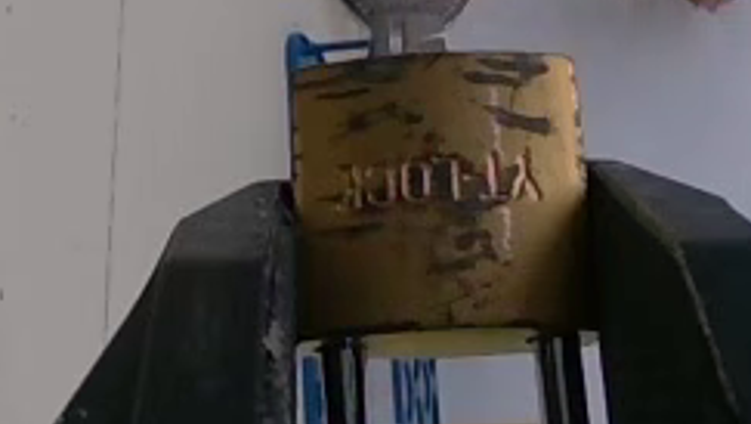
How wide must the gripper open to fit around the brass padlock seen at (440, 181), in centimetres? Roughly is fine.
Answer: Roughly 2 centimetres
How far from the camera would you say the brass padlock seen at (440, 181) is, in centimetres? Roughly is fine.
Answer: Roughly 10 centimetres
